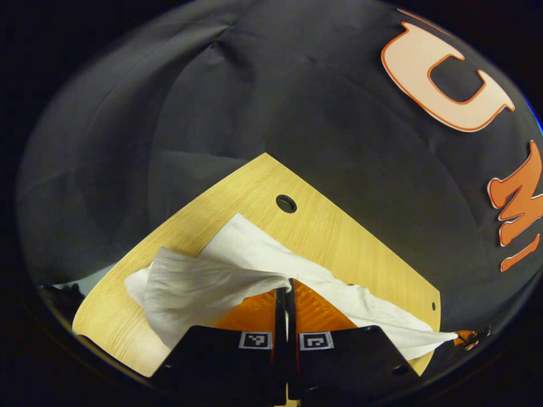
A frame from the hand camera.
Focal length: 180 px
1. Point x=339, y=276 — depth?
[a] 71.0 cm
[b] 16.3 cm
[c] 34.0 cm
[c] 34.0 cm
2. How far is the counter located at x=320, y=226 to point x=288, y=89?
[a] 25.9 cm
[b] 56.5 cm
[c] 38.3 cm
[c] 38.3 cm
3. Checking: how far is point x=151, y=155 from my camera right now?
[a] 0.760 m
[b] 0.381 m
[b] 0.381 m
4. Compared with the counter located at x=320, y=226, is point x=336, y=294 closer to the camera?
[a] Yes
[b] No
[a] Yes
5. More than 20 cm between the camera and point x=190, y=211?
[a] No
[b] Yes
[b] Yes
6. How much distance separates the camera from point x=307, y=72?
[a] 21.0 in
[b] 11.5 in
[b] 11.5 in
